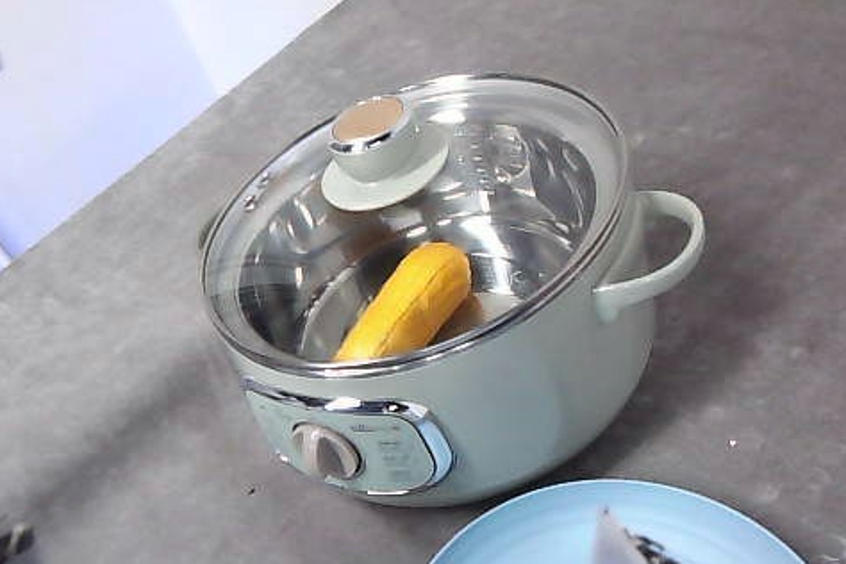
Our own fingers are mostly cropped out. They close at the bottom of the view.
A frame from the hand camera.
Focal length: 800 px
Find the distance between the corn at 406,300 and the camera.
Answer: 0.475m.
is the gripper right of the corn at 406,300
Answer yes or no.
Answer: No.
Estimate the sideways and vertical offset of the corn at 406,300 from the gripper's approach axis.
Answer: Right 0.049m, down 0.048m.
